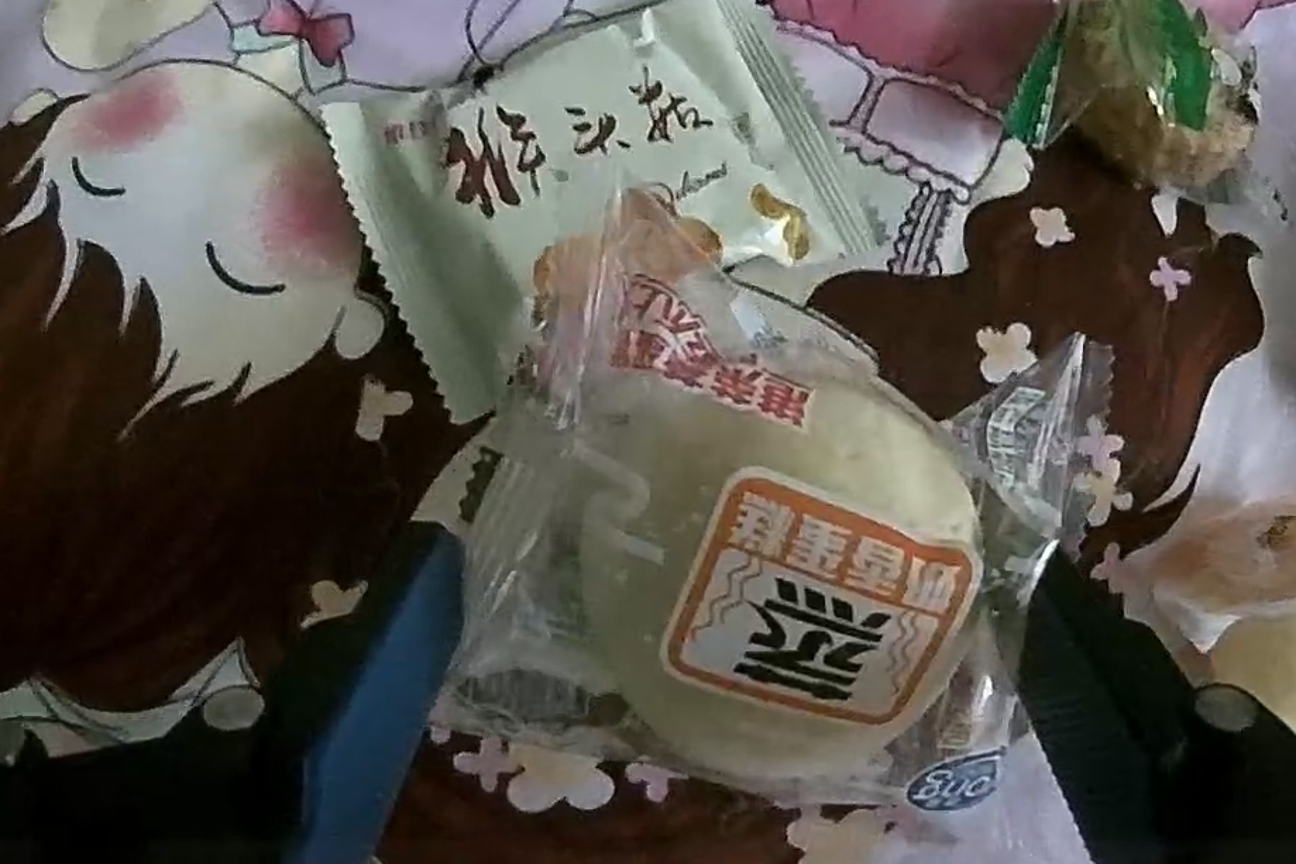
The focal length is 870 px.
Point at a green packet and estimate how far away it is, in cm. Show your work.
Location: (680, 95)
Endpoints: (380, 270), (804, 89)
Apparent size = sqrt((804 - 380)**2 + (270 - 89)**2) = 461 px
Real size ~ 8.9 cm
Distance from the camera = focal length * real size / apparent size = 870 * 8.9 / 461 = 16.8 cm
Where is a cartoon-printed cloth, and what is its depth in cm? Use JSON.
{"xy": [37, 400], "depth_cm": 13.4}
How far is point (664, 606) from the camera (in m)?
0.09
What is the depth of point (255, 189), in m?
0.16
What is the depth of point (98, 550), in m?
0.13
